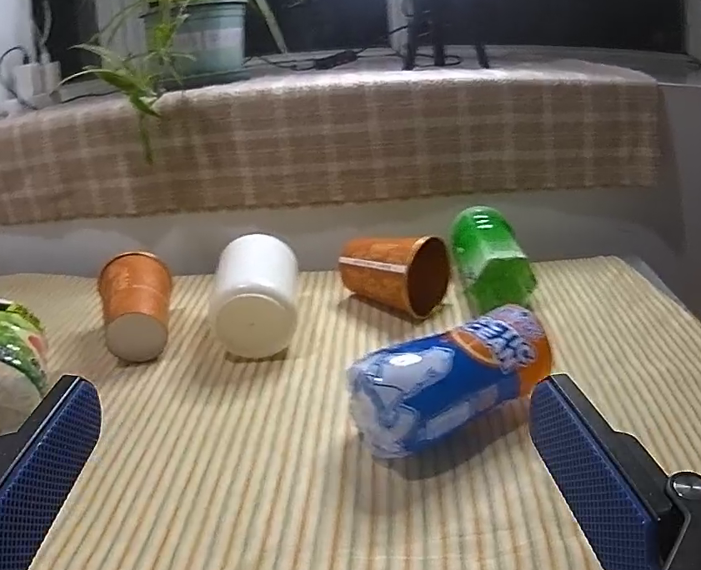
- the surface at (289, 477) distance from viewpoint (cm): 28.7
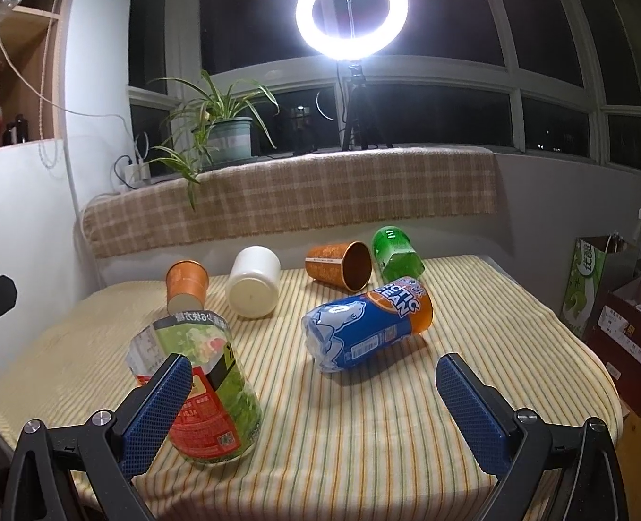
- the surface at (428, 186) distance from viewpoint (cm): 49.5
